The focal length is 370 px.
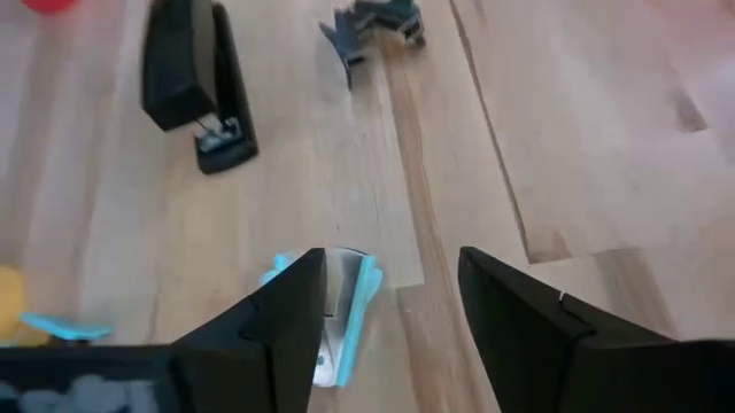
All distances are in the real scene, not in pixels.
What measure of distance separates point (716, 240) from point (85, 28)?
39.7 centimetres

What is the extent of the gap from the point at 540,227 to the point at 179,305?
171mm

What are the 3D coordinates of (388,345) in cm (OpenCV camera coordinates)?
(1.0, 5.8, 15.5)

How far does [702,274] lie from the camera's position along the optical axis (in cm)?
14.0

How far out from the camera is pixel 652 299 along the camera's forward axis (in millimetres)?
141

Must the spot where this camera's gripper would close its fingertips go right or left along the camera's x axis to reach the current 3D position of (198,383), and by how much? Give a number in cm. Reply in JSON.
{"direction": "left", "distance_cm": 2.8}

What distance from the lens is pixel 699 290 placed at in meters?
0.139

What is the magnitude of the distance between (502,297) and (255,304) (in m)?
0.051

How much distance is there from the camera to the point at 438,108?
0.623ft

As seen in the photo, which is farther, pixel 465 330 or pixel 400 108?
pixel 400 108

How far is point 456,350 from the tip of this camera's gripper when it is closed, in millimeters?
62

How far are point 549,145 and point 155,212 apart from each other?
0.204 meters

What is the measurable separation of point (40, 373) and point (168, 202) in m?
0.186

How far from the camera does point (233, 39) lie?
23.9cm

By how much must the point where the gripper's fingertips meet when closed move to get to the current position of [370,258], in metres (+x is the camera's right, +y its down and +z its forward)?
(-0.008, 0.005, 0.057)

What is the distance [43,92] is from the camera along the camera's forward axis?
0.854 ft

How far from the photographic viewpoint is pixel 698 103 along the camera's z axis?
163 mm

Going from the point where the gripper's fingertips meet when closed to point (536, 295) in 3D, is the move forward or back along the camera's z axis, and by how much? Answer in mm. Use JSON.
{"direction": "back", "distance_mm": 35}

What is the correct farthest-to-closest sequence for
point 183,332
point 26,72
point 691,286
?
point 26,72, point 183,332, point 691,286

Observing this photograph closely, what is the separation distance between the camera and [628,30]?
183mm

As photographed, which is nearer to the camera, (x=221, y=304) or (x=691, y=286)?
(x=691, y=286)

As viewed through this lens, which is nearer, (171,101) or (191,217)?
(171,101)

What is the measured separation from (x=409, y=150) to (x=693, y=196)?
0.391 ft

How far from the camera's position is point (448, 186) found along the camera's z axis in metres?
0.174

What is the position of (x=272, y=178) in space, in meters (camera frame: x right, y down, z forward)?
(-0.048, -0.014, 0.196)

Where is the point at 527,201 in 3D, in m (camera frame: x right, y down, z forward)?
(0.071, -0.002, 0.164)

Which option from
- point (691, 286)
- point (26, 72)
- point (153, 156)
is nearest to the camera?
point (691, 286)
